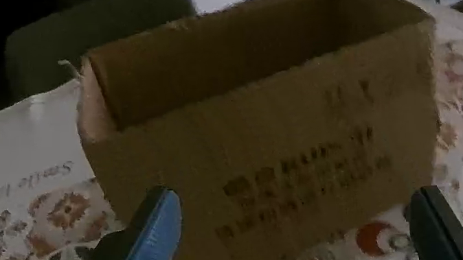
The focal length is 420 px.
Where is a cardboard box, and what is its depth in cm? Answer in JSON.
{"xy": [286, 111], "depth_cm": 23.9}
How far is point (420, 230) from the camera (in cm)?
10.1
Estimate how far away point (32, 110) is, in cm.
59.0
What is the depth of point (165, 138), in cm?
21.6
